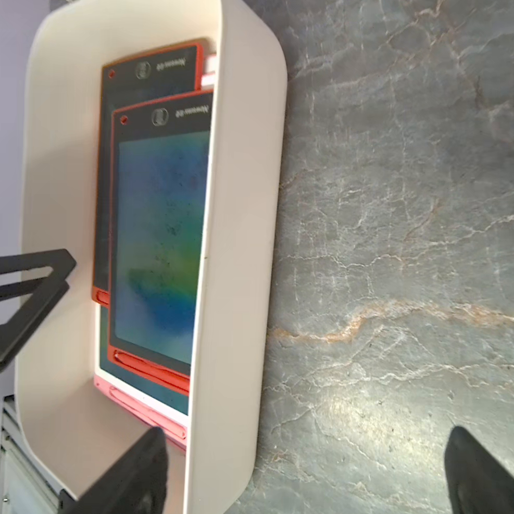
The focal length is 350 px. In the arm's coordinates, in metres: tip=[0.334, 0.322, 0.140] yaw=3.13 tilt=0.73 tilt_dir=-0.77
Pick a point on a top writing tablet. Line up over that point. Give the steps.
Top writing tablet: at (160, 239)
Spot straight below the gripper: (426, 348)
Error right in the picture ≈ -0.214 m
Error up in the picture ≈ 0.062 m
Picture right, in the arm's axes = (cos(yaw), sin(yaw)) = (cos(3.13), sin(3.13)) = (-1.000, 0.012)
Picture up, in the arm's axes = (-sin(yaw), cos(yaw)) = (-0.012, -1.000)
Move = error right · picture right + error up · picture up = -0.214 · (-1.000, 0.012) + 0.062 · (-0.012, -1.000) = (0.213, -0.065) m
Target = tip + move = (0.334, 0.322) + (0.213, -0.065) = (0.547, 0.257) m
Length of the move = √(0.213² + (-0.065)²) = 0.223 m
Lined up already (within 0.02 m)? 0.223 ≥ 0.02, so no
